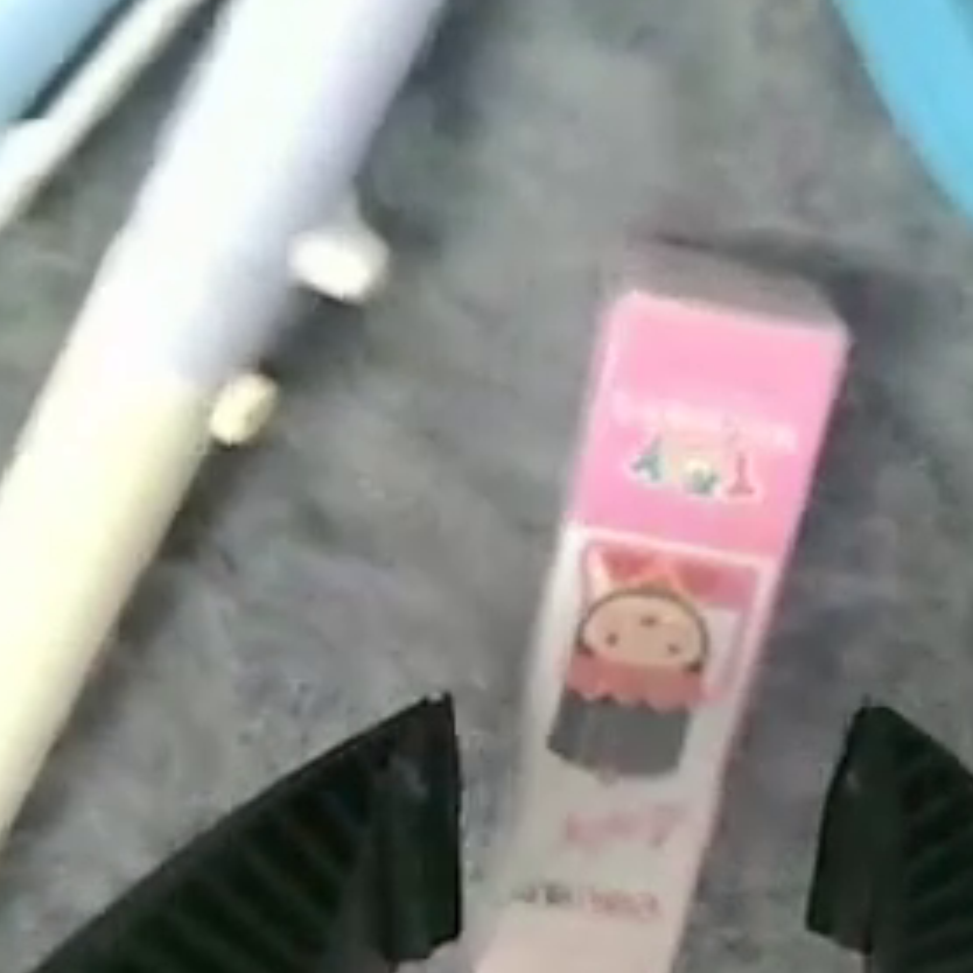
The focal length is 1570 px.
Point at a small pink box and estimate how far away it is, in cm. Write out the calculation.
Position in the image: (684, 547)
Edge pixels: (539, 613), (762, 660)
Size in pixels = sqrt((762 - 539)^2 + (660 - 613)^2) = 228 px
Real size: about 1.7 cm
Depth = focal length * real size / size in pixels = 1570 * 1.7 / 228 = 11.7 cm
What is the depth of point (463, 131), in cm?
11.7
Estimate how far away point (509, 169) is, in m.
0.118
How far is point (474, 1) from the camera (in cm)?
11.4
